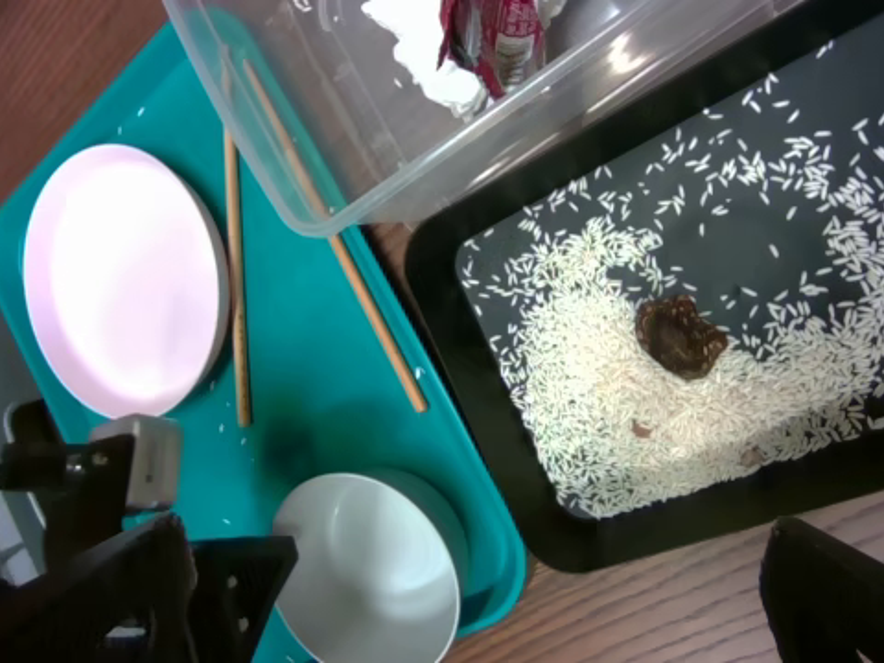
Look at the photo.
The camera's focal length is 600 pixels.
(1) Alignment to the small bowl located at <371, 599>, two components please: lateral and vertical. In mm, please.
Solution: Just 66 millimeters to the left and 237 millimeters down.
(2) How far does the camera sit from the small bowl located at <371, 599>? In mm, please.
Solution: Around 372 millimeters.
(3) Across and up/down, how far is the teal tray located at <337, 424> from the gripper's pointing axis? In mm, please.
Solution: The alignment correction needed for the teal tray located at <337, 424> in the tool frame is 86 millimeters to the left and 136 millimeters down.
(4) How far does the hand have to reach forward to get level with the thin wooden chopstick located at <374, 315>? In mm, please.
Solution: Roughly 248 millimeters.
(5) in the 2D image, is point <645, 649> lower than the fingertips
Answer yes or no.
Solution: Yes.
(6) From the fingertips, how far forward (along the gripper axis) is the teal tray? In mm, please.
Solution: That'd be 240 millimeters.
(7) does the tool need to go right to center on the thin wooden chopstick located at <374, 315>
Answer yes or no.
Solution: No
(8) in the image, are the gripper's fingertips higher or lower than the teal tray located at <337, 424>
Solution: The gripper's fingertips are lower in the image.
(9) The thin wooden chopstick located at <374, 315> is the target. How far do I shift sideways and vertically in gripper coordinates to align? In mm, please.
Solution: To line the gripper up with the thin wooden chopstick located at <374, 315> in its own frame, it should move 60 millimeters to the left and 67 millimeters down.
